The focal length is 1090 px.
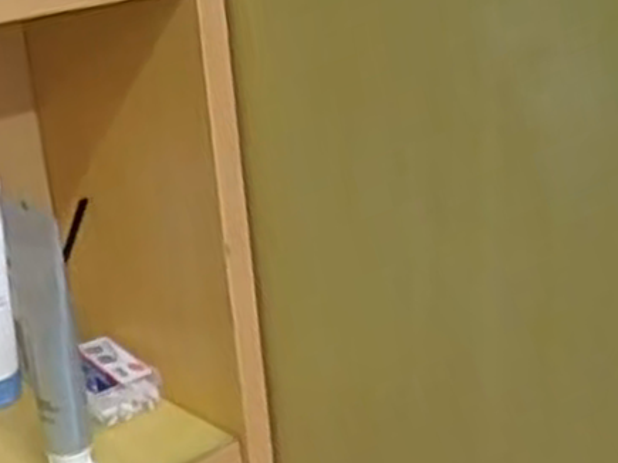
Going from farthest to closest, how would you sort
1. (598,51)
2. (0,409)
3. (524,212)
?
(0,409), (524,212), (598,51)

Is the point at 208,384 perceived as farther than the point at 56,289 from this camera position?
Yes

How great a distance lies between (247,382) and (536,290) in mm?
228

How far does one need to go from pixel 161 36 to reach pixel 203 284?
15.4cm

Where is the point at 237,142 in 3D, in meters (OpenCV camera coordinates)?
(-0.042, -0.052, 0.639)

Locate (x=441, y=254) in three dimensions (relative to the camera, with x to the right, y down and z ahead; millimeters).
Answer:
(67, 12, 554)

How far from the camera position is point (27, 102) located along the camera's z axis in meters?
0.778

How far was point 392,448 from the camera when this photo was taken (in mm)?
633

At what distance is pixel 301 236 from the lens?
63.1 cm

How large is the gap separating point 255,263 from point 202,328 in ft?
0.207

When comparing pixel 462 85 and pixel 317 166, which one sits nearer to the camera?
pixel 462 85

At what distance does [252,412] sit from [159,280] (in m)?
0.109

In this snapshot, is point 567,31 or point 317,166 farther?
point 317,166

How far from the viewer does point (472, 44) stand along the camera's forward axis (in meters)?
0.498

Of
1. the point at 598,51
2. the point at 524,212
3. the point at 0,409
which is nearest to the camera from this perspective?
the point at 598,51

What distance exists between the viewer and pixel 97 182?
75.3 cm

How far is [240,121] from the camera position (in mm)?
639

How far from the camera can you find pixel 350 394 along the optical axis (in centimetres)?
64.3

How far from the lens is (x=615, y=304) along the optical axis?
0.508m

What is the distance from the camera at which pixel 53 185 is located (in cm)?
79.6

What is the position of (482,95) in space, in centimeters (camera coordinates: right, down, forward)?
(8.0, -6.3, 50.4)

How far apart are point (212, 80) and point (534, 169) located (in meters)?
0.207
